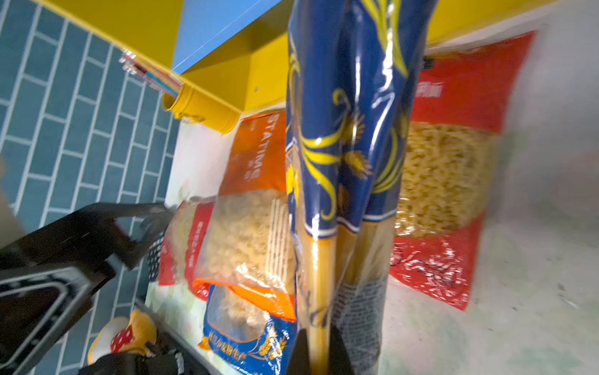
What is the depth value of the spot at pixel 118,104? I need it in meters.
about 0.672 m
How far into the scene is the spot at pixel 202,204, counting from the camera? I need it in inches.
about 18.5 in
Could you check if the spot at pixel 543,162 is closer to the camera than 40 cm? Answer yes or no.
yes
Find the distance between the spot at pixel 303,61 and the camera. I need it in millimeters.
about 69 mm
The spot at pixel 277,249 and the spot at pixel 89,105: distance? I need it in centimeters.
about 65.0 cm
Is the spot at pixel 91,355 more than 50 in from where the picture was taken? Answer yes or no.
no
